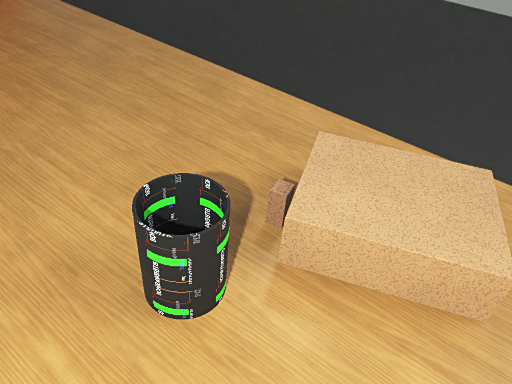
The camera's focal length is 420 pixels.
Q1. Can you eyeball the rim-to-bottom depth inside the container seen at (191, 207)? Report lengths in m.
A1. 0.11

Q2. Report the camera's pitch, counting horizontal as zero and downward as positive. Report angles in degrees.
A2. 40

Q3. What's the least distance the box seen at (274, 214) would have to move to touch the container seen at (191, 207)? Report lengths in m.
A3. 0.08

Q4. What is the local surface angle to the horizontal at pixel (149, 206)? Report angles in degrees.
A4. 90

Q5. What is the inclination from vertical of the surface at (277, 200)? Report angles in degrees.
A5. 0

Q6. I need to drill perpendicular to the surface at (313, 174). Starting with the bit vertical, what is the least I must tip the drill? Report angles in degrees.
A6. 0

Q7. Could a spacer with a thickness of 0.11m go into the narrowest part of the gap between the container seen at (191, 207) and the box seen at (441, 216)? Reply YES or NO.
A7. NO

